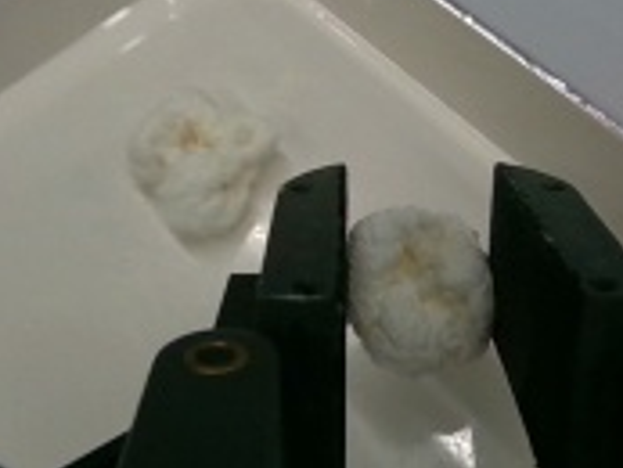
Looking through the camera, the white puffy ball near [419, 286] is about 9 centimetres away.
The picture puts the spot at [401, 311] at a depth of 9 centimetres.
The spot at [383, 433] has a depth from the camera of 12 centimetres.
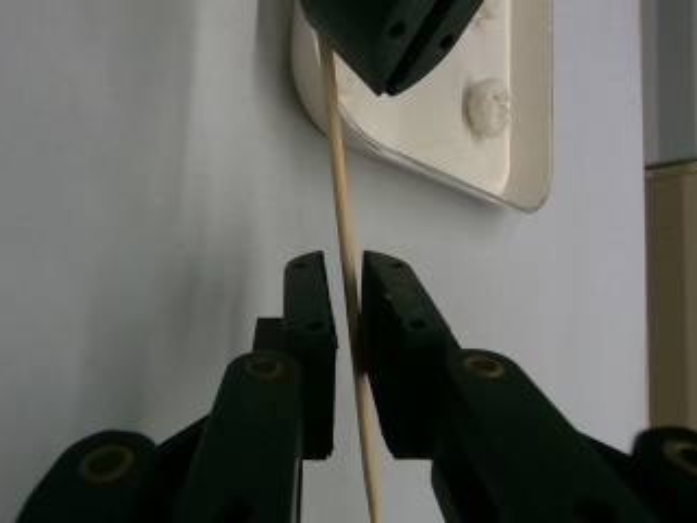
Looking through the camera, the spot at [573, 378] is about 28 centimetres away.
The picture puts the spot at [373, 46] at a depth of 7 centimetres.
The spot at [508, 465] has a depth from the camera of 5 centimetres.
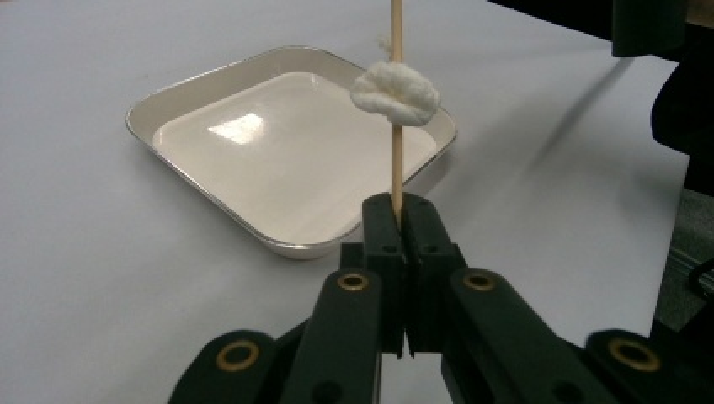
Looking through the camera, the spot at [573, 123] is about 28 centimetres away.
The picture puts the spot at [47, 122] at a depth of 21 centimetres.
The spot at [61, 164] has a depth from the camera of 19 centimetres.
